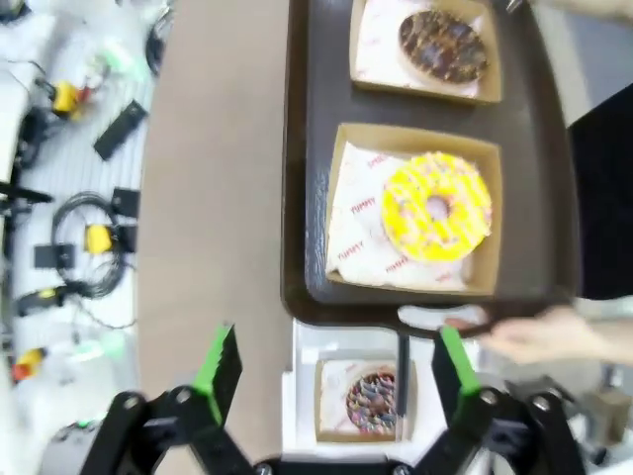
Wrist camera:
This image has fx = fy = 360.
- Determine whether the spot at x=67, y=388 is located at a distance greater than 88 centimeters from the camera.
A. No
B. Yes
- A. No
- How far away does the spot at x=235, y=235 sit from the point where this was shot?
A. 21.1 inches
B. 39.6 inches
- A. 21.1 inches
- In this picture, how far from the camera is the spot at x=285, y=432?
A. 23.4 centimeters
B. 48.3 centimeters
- B. 48.3 centimeters
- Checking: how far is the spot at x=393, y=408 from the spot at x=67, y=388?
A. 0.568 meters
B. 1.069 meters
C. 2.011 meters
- A. 0.568 meters
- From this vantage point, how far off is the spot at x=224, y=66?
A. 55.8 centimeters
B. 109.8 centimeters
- A. 55.8 centimeters
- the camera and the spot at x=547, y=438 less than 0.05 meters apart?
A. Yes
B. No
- B. No
